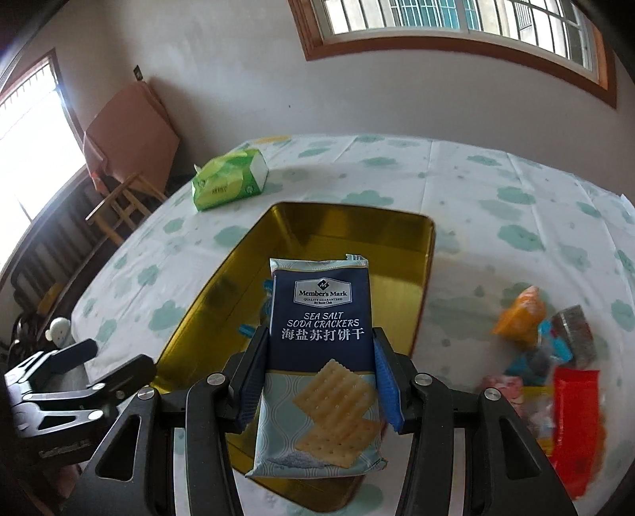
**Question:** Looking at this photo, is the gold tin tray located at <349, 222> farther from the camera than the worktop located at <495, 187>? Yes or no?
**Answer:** No.

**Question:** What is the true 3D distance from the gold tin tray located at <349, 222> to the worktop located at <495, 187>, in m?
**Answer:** 0.254 meters.

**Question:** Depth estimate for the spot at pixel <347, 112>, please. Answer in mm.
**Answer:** 1049 millimeters.

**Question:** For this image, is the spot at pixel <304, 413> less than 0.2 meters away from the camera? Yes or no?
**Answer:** Yes.

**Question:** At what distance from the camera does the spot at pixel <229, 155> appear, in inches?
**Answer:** 15.5 inches.

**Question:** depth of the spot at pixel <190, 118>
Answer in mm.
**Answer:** 1551 millimeters.

